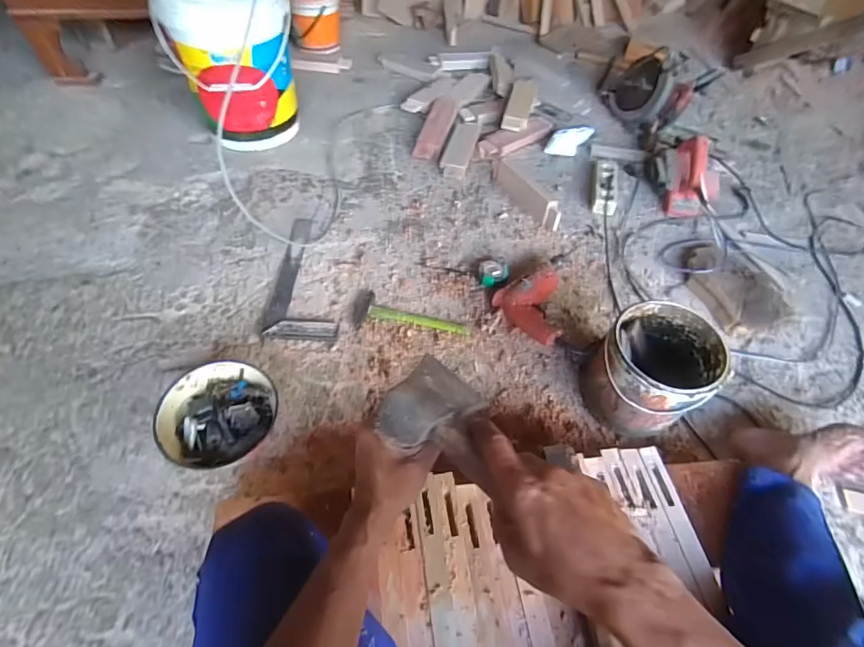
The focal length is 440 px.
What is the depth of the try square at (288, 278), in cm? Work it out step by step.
Edges: (307, 219), (299, 340)
True size parallel to the image plane: about 27.2 cm
Apparent size = sqrt((307 - 299)^2 + (340 - 219)^2) = 121 px
Distance = focal length * true size / apparent size = 440 * 27.2 / 121 = 98.9 cm
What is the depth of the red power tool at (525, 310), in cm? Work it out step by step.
Edges: (544, 265), (544, 345)
True size parallel to the image plane: about 16.8 cm
Apparent size = 345 - 265 = 80 px
Distance = focal length * true size / apparent size = 440 * 16.8 / 80 = 92.4 cm
